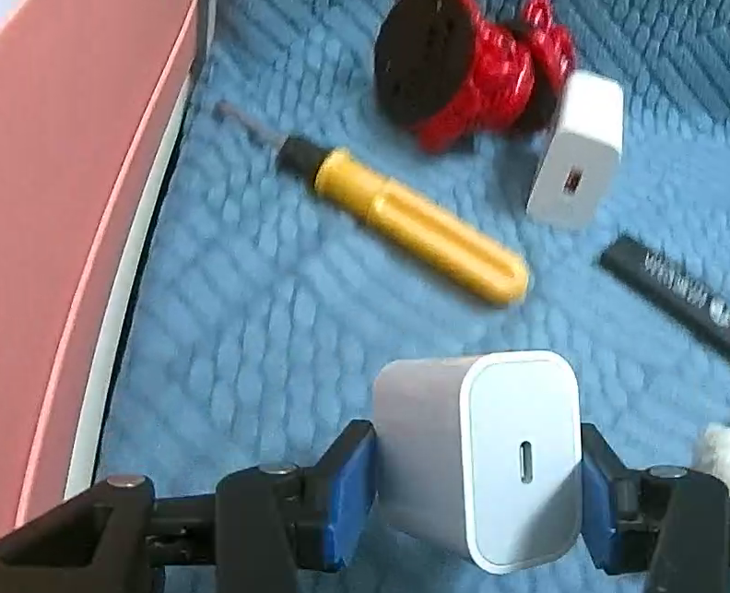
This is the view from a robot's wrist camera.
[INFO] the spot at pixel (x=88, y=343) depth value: 21 centimetres
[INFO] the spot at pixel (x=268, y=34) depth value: 32 centimetres
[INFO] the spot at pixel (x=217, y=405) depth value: 22 centimetres
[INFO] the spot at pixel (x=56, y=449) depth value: 18 centimetres
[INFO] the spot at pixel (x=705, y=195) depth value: 33 centimetres
